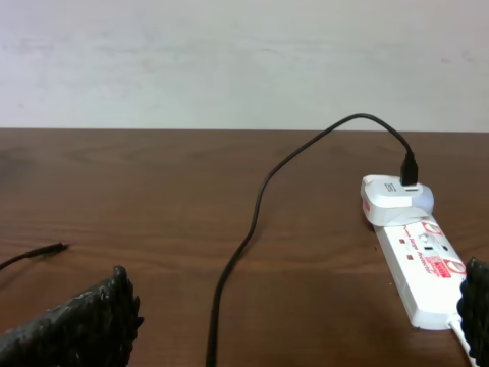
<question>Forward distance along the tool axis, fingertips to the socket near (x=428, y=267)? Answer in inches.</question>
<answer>Around 6.5 in forward.</answer>
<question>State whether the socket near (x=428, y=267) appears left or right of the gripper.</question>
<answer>Should be right.</answer>
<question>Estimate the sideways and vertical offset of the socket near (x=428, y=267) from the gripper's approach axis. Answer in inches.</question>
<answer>It's 4.8 in right and 4.8 in down in the gripper's frame.</answer>
